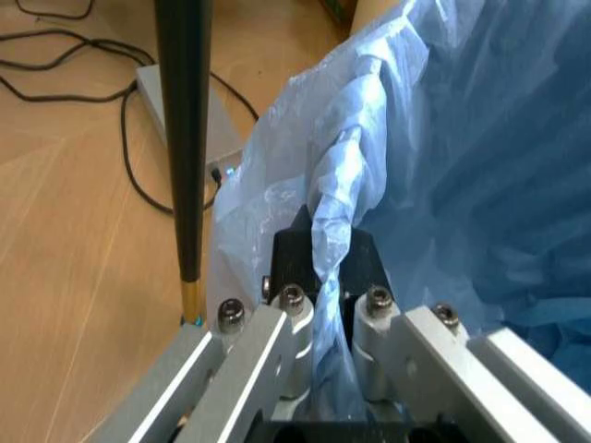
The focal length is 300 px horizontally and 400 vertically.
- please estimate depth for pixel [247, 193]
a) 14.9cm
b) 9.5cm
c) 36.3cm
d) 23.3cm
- a
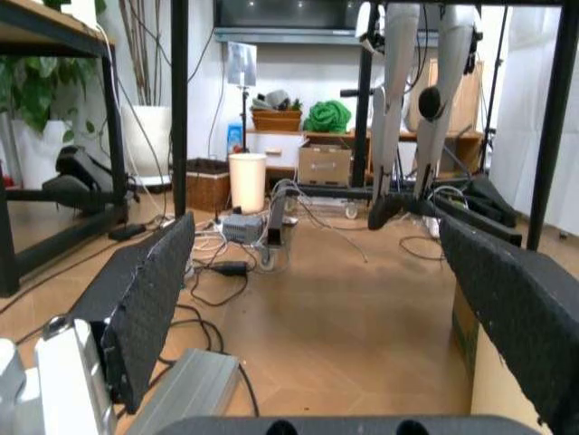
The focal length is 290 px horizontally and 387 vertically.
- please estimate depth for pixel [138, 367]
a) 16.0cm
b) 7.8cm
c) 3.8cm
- b
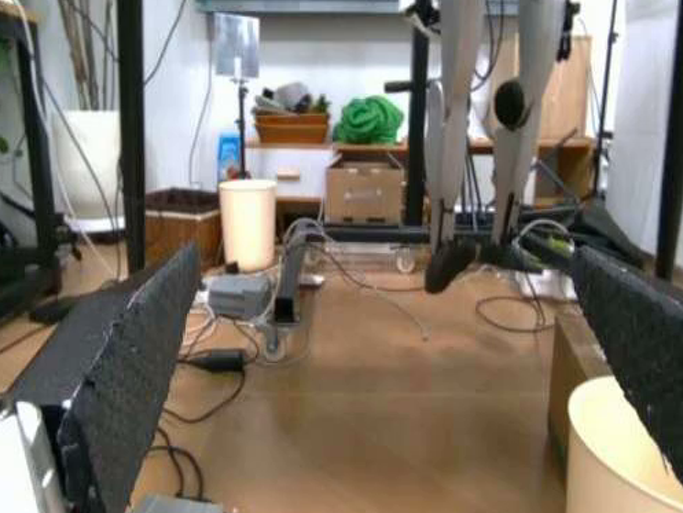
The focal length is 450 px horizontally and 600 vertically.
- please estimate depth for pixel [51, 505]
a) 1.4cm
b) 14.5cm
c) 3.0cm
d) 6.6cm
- d
